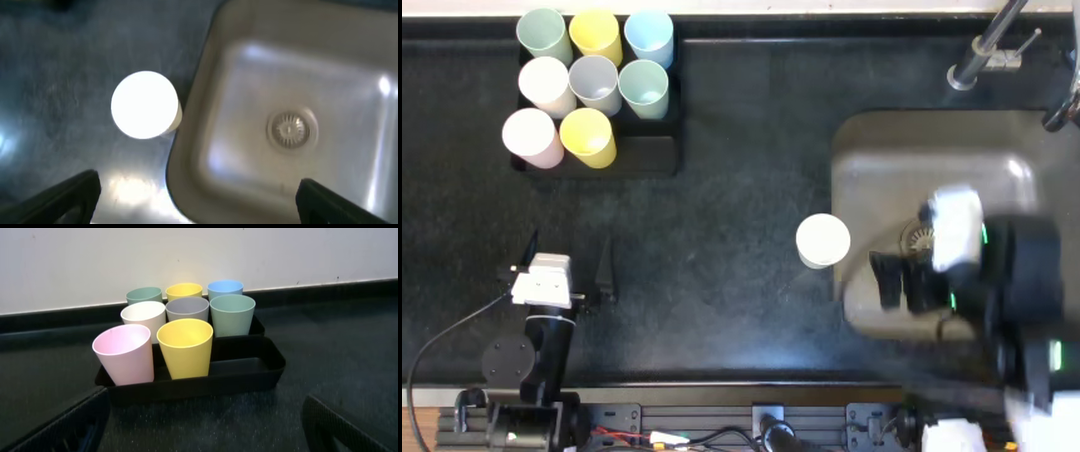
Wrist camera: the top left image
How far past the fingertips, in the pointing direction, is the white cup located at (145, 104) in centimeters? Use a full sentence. The forward offset of the white cup located at (145, 104) from the gripper's fingertips along the gripper's pointing direction is 12.5 centimetres.
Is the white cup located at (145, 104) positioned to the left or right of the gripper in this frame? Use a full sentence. To reach the white cup located at (145, 104), the hand has to go left.
